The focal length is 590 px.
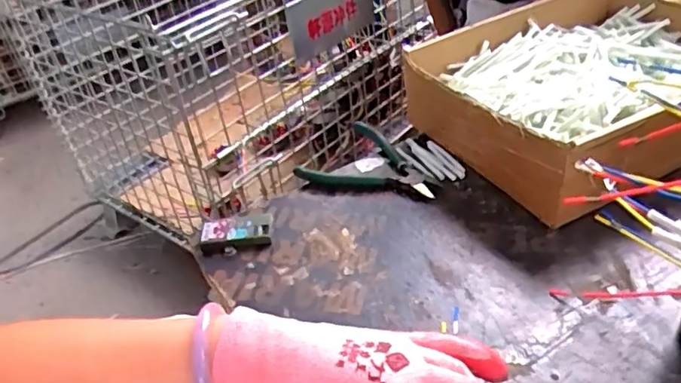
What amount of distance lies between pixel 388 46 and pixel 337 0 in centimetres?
24.7

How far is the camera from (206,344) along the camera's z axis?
349 millimetres

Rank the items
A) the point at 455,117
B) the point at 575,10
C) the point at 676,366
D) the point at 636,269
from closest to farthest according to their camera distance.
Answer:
1. the point at 676,366
2. the point at 636,269
3. the point at 455,117
4. the point at 575,10

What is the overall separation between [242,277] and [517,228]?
0.25 m

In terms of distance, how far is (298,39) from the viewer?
1168 mm

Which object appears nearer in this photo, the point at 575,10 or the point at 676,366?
the point at 676,366

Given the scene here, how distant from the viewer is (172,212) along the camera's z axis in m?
1.31

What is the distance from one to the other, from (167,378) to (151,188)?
102.0 centimetres

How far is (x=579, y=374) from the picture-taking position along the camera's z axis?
40.8 cm

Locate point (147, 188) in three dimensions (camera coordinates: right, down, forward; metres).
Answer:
(-0.436, -0.008, 1.320)

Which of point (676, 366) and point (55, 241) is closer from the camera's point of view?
point (676, 366)

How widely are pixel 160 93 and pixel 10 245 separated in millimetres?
687

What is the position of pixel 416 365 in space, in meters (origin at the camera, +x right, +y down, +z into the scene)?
(0.044, 0.099, 0.335)

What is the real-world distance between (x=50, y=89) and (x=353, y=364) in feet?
4.13

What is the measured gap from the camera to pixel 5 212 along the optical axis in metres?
1.71

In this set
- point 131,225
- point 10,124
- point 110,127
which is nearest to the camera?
point 110,127

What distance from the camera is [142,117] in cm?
126.3

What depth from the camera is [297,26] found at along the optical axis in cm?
113.7

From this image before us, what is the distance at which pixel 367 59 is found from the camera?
130.7 centimetres

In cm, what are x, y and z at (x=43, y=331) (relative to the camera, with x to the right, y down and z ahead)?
(-18.4, 8.7, 36.2)

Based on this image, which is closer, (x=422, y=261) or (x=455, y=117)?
(x=422, y=261)

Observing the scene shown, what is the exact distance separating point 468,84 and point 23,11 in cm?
105.0

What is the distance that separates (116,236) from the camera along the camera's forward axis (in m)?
1.50
